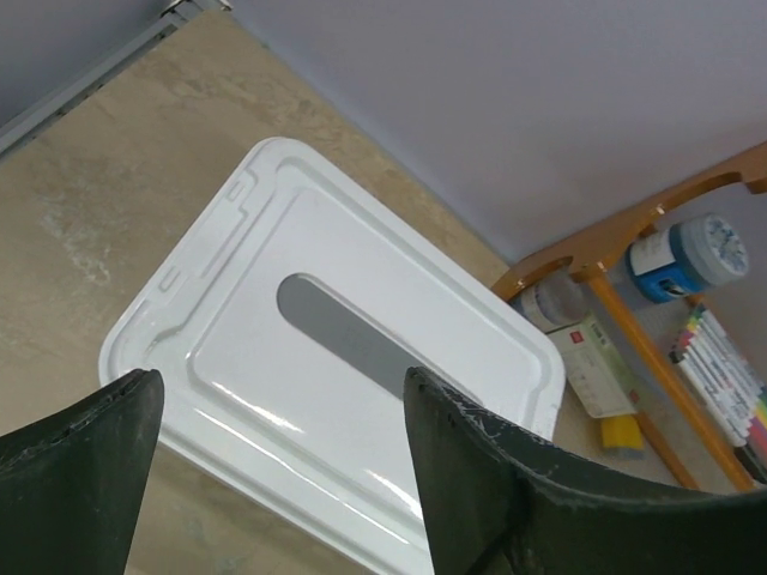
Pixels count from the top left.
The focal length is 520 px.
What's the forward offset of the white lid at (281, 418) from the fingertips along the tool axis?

4.9cm forward.

